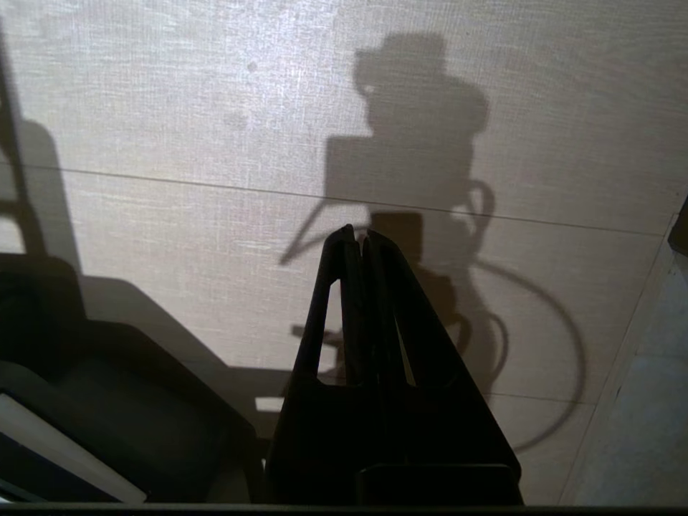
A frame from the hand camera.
point <488, 333> distance from lens: 19.2 inches.
Distance (point <639, 488>, point <488, 333>): 12.2 inches.
point <142, 377> depth from viewpoint: 19.3 inches.
farther one between point <81, 74> and point <216, 382>: Point <216, 382>.
point <445, 76> depth (from camera): 15.6 inches.
sensor-to-point <639, 488> distance: 22.7 inches.
distance from camera to point <0, 150>: 16.2 inches.
